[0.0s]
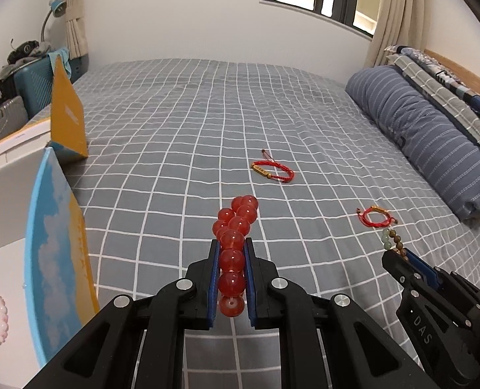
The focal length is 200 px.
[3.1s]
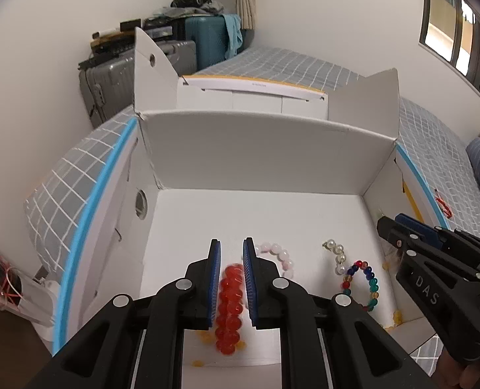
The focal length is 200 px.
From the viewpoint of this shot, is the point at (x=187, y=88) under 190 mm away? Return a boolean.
false
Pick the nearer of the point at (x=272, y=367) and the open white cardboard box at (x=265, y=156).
point at (x=272, y=367)
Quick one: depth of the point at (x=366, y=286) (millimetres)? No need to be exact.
204
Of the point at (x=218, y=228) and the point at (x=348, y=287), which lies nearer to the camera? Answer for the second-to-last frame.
point at (x=218, y=228)
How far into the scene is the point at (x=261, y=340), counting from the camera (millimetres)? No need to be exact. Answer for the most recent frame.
166
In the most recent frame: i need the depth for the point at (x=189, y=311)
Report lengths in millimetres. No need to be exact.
63
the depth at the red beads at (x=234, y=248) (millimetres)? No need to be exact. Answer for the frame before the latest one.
104
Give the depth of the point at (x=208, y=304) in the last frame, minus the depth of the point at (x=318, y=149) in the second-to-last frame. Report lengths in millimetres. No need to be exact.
-394
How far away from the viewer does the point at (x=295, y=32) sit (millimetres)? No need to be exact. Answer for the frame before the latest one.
802
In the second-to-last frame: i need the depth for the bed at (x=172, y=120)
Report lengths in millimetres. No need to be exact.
473
